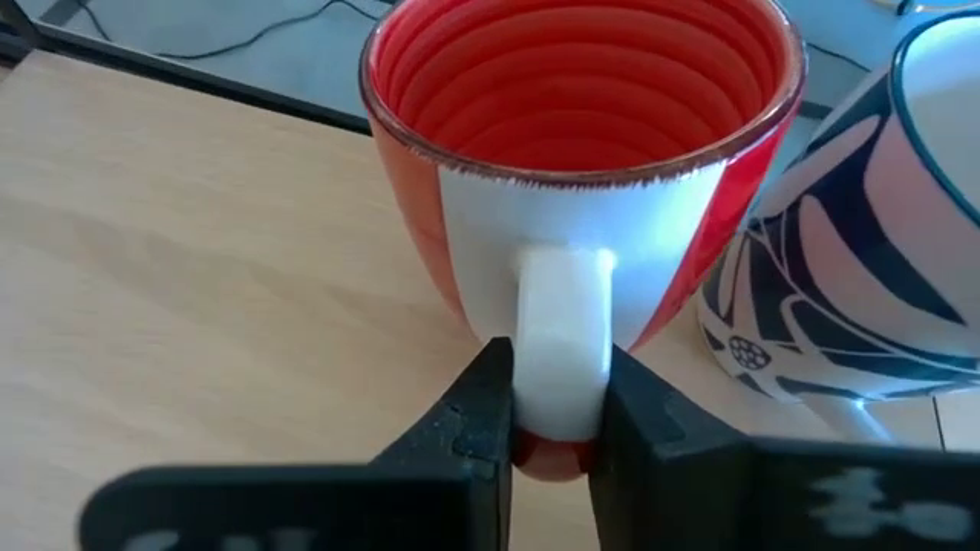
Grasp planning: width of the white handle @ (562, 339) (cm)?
1.6 cm

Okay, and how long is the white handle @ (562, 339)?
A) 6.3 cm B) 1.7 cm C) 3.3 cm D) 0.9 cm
C

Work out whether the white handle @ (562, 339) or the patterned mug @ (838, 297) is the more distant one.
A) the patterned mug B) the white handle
A

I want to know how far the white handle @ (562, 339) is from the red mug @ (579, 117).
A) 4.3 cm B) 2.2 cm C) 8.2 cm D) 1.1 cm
C

